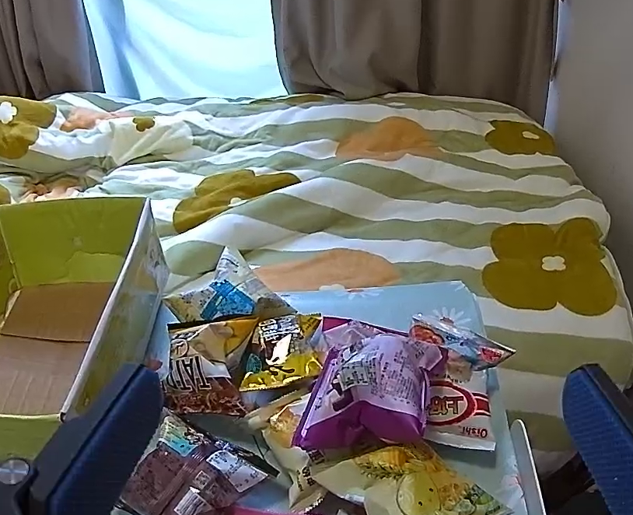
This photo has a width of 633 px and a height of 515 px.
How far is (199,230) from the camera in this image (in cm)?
88.8

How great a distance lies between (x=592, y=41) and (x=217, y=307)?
4.154 ft

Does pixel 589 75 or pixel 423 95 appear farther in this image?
pixel 423 95

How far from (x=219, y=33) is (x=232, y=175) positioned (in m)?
0.738

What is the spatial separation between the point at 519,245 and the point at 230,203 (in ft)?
1.944

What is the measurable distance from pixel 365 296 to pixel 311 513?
292mm

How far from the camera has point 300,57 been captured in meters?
1.431

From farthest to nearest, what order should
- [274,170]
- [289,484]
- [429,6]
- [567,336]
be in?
[429,6] → [274,170] → [567,336] → [289,484]

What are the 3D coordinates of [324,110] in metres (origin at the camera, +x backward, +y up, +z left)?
(-1.225, 0.386, -0.018)

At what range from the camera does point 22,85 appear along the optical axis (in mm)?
1424

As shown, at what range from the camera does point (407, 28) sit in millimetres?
1328

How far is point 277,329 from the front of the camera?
0.443 metres

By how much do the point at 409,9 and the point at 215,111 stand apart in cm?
65.6

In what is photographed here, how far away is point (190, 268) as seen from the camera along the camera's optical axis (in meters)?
0.848

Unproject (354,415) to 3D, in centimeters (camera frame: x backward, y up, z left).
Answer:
(-34.1, -11.7, -2.6)

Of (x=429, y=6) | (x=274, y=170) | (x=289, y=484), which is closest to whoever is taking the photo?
(x=289, y=484)

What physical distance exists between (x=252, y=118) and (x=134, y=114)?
324mm

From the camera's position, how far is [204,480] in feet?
1.089

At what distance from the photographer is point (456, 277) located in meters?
0.817

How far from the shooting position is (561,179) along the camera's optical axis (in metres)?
0.993

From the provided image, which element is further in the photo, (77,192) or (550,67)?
(550,67)

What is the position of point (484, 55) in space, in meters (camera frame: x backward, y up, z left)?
(-1.435, 0.676, -0.555)

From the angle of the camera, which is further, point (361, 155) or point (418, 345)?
point (361, 155)
